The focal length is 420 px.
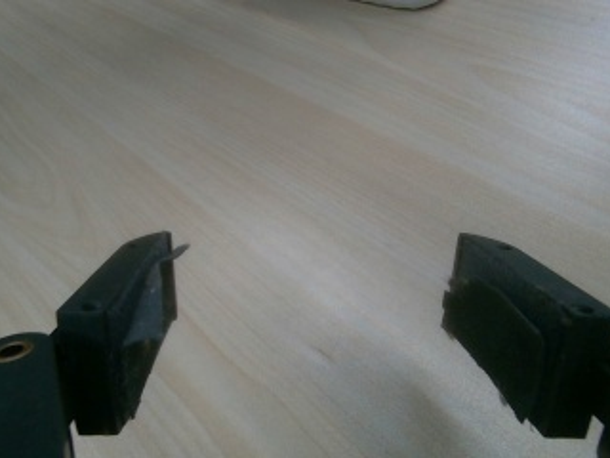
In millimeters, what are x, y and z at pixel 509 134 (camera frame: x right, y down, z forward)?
(90, -42, 189)

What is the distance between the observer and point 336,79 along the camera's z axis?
0.732 ft

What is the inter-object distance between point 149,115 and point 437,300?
6.88 inches

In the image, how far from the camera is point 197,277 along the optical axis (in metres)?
0.162

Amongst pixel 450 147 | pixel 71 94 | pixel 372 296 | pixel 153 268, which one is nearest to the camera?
pixel 153 268

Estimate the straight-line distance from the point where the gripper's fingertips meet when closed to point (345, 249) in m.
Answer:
0.053

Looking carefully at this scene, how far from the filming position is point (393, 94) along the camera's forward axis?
211 mm

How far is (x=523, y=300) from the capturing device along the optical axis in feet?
0.251

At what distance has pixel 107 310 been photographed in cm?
6.5

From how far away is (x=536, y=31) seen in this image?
8.98 inches

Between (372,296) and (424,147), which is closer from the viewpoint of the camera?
(372,296)

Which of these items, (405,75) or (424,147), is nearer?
(424,147)

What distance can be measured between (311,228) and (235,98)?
0.317 ft

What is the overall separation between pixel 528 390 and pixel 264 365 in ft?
0.283

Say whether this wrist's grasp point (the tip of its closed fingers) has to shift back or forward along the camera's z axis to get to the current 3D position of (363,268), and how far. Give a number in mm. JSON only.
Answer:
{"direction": "forward", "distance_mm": 45}

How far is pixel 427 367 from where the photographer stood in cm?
13.6

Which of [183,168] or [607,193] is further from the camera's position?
[183,168]

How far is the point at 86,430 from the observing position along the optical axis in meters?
0.068

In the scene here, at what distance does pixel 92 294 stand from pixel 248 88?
0.593ft

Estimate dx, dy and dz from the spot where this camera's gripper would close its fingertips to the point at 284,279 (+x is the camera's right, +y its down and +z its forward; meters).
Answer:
(-0.008, 0.013, 0.046)

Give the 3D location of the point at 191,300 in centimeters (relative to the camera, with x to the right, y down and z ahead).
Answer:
(-4.4, 2.7, 15.6)

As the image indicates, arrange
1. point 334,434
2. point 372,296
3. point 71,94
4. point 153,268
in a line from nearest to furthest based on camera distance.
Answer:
point 153,268
point 334,434
point 372,296
point 71,94

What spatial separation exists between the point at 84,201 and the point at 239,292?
0.311 ft

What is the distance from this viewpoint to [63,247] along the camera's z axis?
0.177 m

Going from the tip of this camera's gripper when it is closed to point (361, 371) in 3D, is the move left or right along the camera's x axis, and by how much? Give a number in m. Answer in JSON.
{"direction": "right", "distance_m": 0.018}

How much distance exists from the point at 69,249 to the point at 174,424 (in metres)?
0.093

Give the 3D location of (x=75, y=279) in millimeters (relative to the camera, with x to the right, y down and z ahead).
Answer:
(-96, 21, 166)
